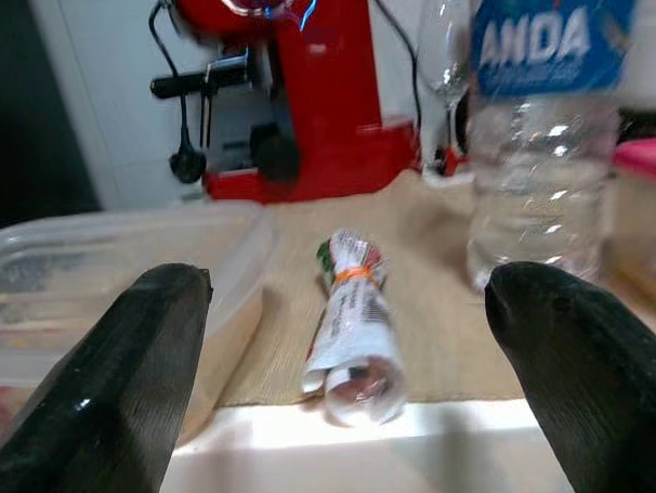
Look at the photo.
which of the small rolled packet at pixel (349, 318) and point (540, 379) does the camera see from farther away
small rolled packet at pixel (349, 318)

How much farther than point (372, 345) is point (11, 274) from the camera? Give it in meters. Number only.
0.071

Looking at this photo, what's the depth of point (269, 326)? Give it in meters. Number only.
0.235

